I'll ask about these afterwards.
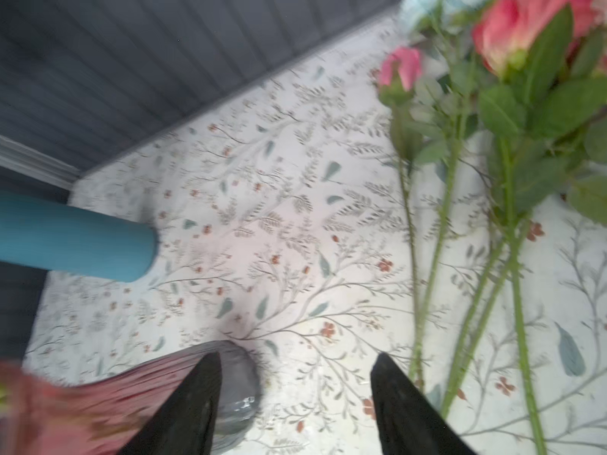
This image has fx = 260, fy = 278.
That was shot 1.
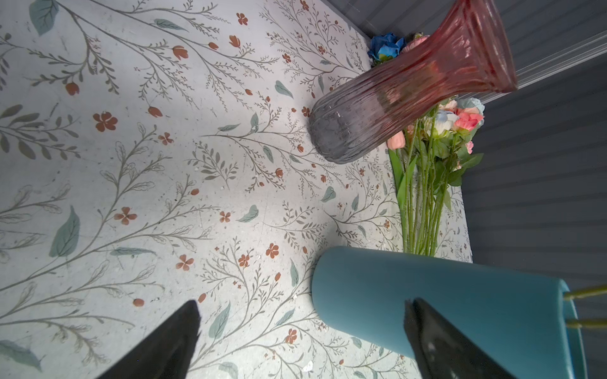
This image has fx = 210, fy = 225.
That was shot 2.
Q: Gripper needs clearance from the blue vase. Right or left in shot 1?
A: right
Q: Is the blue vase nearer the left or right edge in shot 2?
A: right
